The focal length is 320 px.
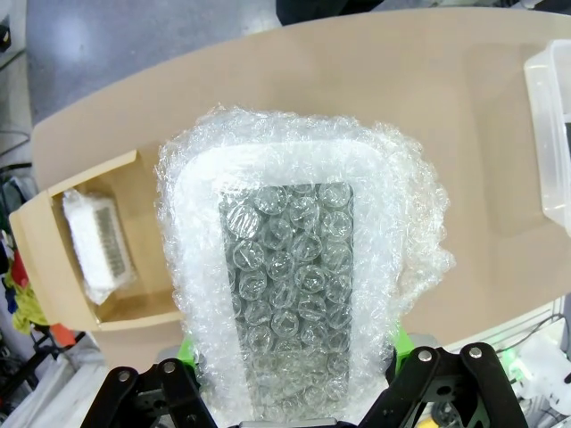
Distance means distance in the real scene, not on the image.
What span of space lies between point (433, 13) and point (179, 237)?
53.2 centimetres

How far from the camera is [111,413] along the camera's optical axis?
0.077 meters

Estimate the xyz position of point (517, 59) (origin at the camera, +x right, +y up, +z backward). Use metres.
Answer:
(0.403, 0.281, -0.417)

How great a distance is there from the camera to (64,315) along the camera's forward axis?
1.524ft

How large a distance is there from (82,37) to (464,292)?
1.894 m

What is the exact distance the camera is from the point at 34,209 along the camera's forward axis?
1.394 feet

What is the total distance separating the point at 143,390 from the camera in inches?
3.63

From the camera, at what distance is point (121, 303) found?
511mm

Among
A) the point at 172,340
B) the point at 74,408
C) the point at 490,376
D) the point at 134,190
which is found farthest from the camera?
the point at 74,408

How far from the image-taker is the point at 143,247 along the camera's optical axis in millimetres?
501

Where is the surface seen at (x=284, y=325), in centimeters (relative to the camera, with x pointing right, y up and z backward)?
(-0.1, -3.5, -10.3)

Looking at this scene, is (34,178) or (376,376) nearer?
(376,376)

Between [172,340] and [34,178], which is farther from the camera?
[34,178]

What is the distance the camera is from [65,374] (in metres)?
1.458

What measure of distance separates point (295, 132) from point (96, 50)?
1722 mm

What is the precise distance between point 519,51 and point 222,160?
1.993 ft

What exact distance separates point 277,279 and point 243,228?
0.061ft

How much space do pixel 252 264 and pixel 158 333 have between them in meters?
0.536

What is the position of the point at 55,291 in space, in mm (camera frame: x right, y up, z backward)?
(-411, -127, -458)

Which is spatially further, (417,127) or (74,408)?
(74,408)

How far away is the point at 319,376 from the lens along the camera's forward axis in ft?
0.364

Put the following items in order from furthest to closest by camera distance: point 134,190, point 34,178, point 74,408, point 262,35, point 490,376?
point 34,178
point 74,408
point 134,190
point 262,35
point 490,376

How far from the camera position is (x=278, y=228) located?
9.2 cm
